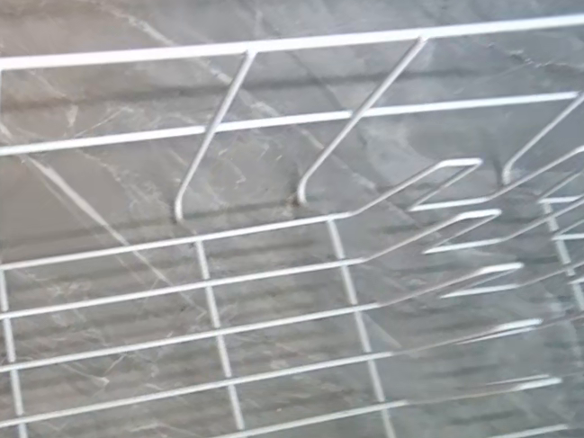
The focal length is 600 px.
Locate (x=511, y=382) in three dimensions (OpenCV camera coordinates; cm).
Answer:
(12.0, 9.5, 43.1)

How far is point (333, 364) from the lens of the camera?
1.246ft

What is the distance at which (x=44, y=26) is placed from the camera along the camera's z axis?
37.0 centimetres

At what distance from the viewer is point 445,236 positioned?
0.45 metres

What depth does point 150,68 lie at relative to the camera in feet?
1.29

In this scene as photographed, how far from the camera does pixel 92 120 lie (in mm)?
362

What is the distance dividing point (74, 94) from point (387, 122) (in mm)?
209

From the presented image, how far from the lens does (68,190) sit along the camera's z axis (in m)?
0.34

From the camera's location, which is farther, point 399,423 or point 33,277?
point 399,423

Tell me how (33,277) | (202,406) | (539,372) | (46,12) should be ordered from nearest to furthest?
(33,277) < (202,406) < (46,12) < (539,372)

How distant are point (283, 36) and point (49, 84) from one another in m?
0.17

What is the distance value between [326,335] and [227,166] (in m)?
0.11

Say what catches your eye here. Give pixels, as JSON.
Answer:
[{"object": "white wire dish rack", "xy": [139, 49]}]

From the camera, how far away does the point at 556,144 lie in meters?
0.52

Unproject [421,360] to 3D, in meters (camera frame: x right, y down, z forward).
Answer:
(0.070, 0.080, 0.408)

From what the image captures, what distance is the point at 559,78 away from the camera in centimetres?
54.6

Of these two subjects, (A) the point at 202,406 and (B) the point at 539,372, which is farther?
(B) the point at 539,372

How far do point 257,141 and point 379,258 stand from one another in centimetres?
10.0
